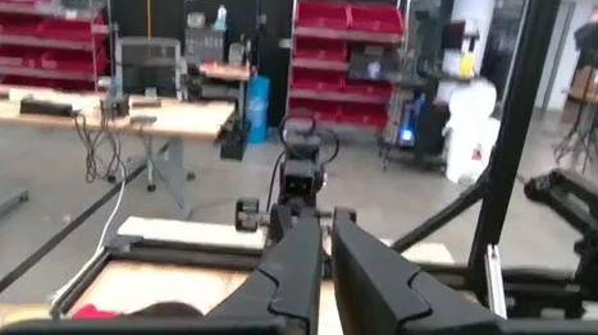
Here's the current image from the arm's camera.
(1) So is the surface at (410, 156) further from the camera than 8 metres, would you say? Reply YES or NO.
Solution: NO.
(2) i need the depth for the surface at (429, 191)
I need it in m. Roughly is fine.
Solution: 3.8
(3) If you measured from the camera, how much farther would the surface at (548, 161) be than the surface at (387, 203)? I need it in m. Roughly is fine.
Solution: 1.3
(4) How far back from the lens is the surface at (137, 189)? I need it in m. Roughly is fine.
Solution: 3.2
(5) Please tell me the depth of the surface at (193, 99) as seen from the camera. I need it in m. Roughly is fine.
Solution: 2.8
(6) How far off is the surface at (219, 88) from whoever took this picture? I need it in m. Roughly is fine.
Solution: 4.7
